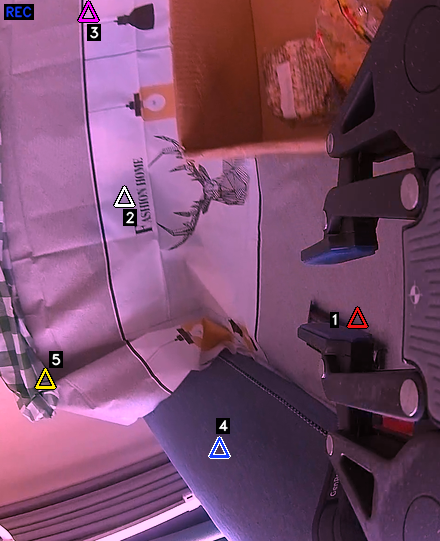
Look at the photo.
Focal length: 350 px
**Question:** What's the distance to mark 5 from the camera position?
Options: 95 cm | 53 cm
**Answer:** 53 cm

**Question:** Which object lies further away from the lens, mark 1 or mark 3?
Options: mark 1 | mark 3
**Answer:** mark 3

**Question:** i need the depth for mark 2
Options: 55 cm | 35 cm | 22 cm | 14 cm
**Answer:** 55 cm

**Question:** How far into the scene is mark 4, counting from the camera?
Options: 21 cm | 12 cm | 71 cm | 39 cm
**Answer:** 39 cm

